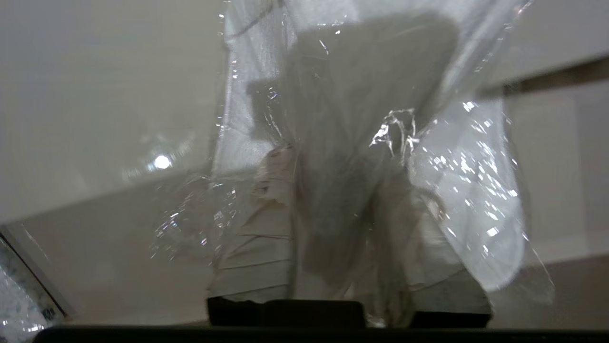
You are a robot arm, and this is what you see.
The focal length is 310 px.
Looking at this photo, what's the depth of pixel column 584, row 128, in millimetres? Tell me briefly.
From the lens, pixel column 584, row 128 is about 332 mm away.
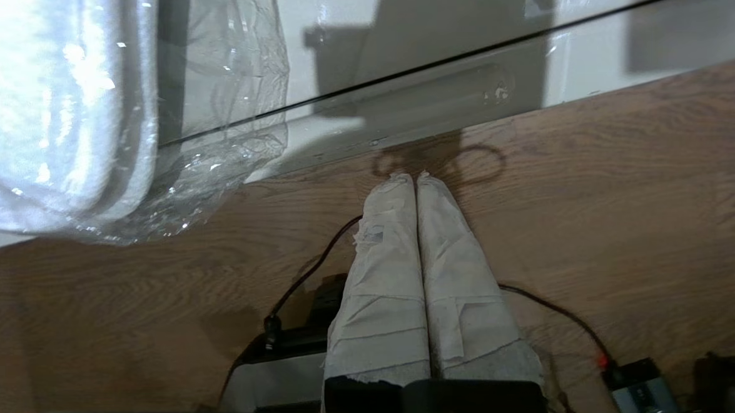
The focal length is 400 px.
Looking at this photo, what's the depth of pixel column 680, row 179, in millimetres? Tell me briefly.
From the lens, pixel column 680, row 179 is about 686 mm away.
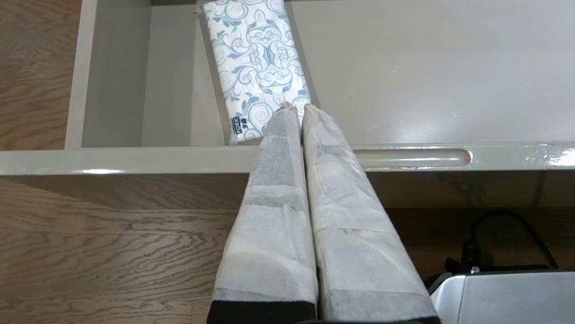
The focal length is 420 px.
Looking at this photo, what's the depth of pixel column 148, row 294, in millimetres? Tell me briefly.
From the lens, pixel column 148, row 294 is about 873 mm away.
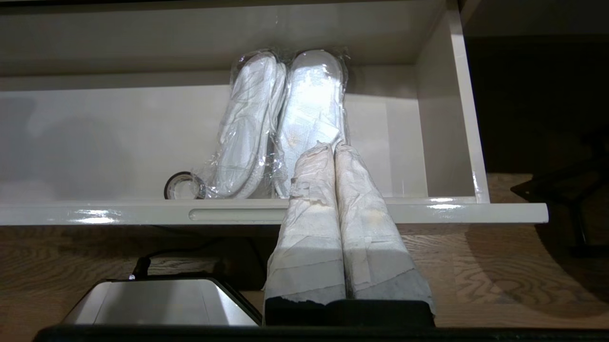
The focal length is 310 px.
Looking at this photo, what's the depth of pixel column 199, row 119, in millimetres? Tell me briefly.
From the lens, pixel column 199, row 119 is about 550 mm away.
